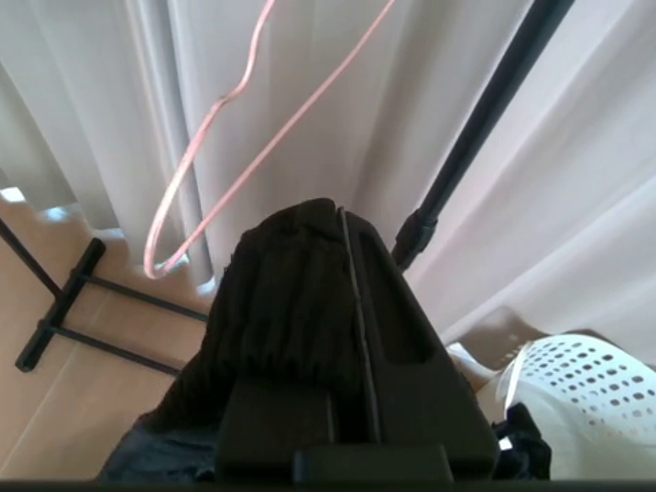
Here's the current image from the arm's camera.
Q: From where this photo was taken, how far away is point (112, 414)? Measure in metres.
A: That's 1.077 metres.
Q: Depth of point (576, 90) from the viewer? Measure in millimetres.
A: Roughly 558 millimetres.
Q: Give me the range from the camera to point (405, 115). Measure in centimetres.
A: Close to 64.1 centimetres.
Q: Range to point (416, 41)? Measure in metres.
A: 0.554 metres or so.
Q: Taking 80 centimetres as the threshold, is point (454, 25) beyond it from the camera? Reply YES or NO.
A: NO.
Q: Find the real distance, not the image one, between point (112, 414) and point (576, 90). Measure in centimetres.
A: 116.3 centimetres or so.
